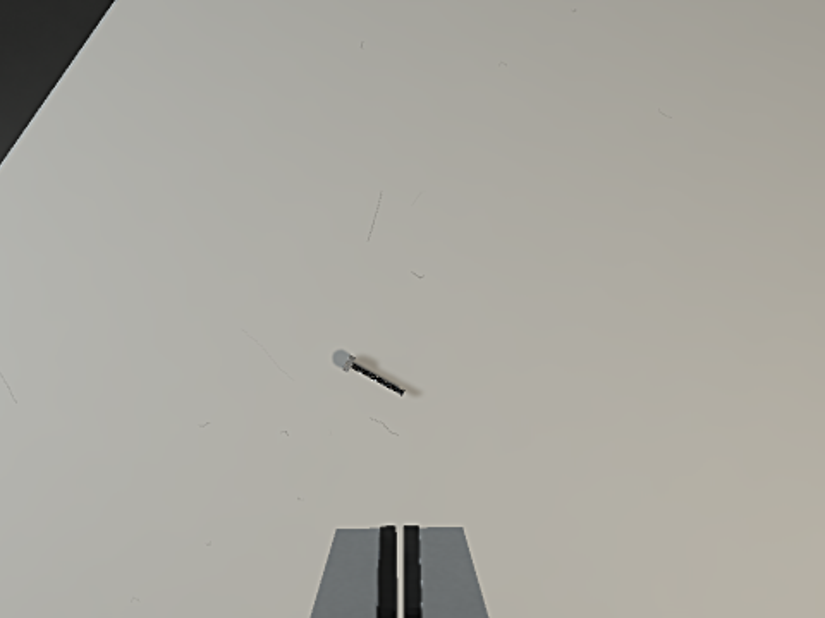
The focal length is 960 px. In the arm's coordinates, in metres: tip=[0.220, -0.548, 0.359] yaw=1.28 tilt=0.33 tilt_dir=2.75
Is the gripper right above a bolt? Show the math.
Bolt: pixel (370, 375)
Spot straight below the gripper: (380, 382)
Error right in the picture ≈ -0.004 m
Error up in the picture ≈ 0.004 m
Picture right, in the arm's axes = (cos(yaw), sin(yaw)) = (cos(1.28), sin(1.28)) = (0.287, 0.958)
Picture up, in the arm's axes = (-sin(yaw), cos(yaw)) = (-0.958, 0.287)
Move = error right * picture right + error up * picture up = -0.004 * (0.287, 0.958) + 0.004 * (-0.958, 0.287) = (-0.005, -0.003) m
New position = tip + move = (0.220, -0.548) + (-0.005, -0.003) = (0.215, -0.551) m
Distance to move = sqrt((-0.005)^2 + (-0.003)^2) = 0.006 m
Lined up (within 0.02 m)? 0.006 < 0.02, so yes
